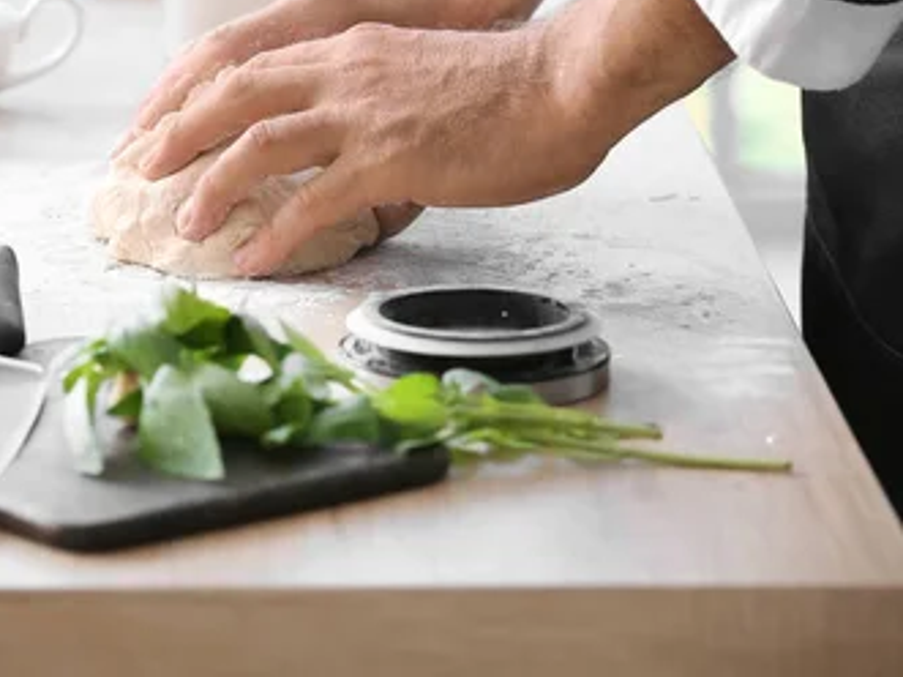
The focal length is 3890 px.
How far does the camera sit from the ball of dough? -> 1.78 metres
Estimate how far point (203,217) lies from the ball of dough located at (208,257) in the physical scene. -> 0.02 metres
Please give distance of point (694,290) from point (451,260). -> 0.12 metres
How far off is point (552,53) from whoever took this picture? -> 1.73 metres
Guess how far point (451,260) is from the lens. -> 1.81 metres
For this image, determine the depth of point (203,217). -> 1.77 metres
